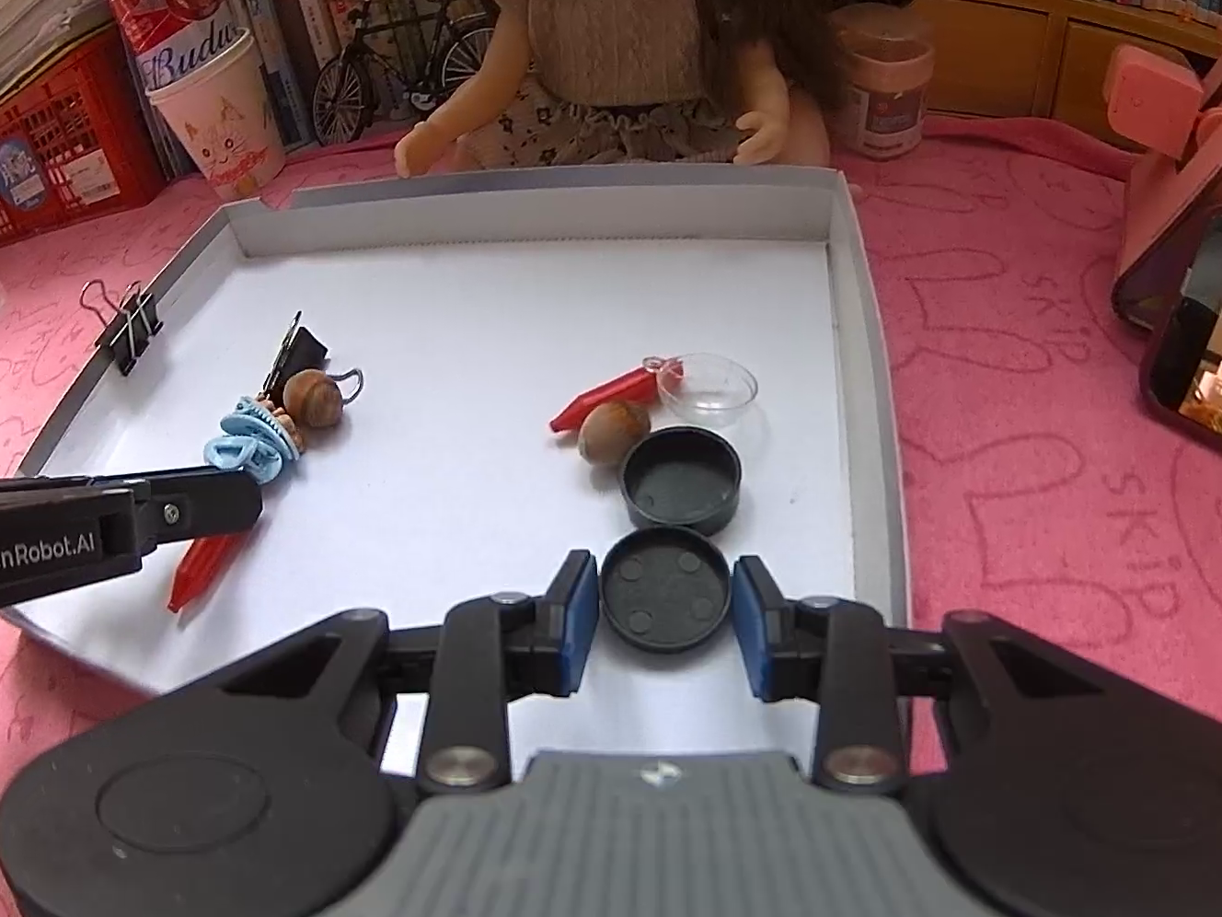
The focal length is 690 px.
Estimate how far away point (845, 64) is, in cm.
29.1
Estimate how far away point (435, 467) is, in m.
0.209
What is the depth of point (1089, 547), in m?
0.173
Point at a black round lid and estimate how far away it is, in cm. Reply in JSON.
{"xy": [666, 595], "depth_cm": 17.1}
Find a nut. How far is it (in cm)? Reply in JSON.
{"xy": [615, 429], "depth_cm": 19.9}
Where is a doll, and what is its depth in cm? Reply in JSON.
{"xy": [636, 30], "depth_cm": 27.3}
